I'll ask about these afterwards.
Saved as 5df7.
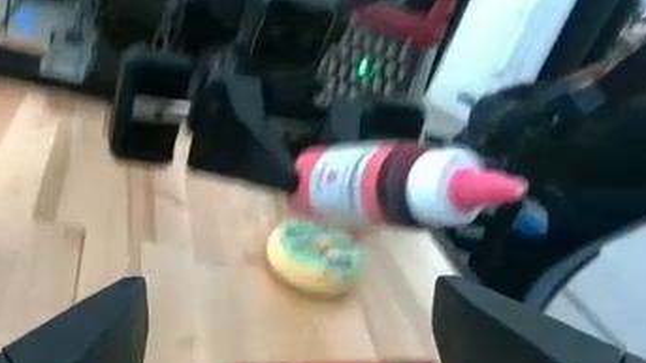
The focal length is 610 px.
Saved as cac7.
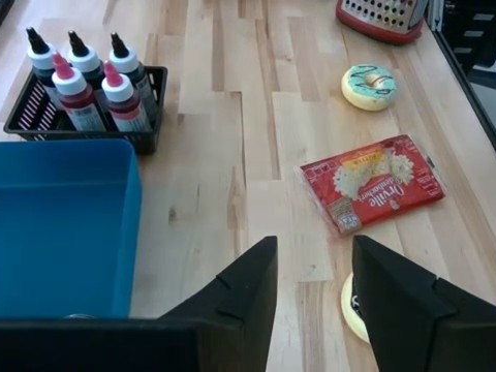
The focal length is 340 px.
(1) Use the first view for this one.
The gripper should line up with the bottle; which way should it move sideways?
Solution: right
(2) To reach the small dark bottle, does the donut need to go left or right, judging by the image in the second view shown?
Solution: left
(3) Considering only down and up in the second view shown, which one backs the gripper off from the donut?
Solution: down
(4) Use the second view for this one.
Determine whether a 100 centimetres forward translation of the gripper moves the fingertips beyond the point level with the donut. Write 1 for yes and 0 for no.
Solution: 1
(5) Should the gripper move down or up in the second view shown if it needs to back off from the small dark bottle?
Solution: down
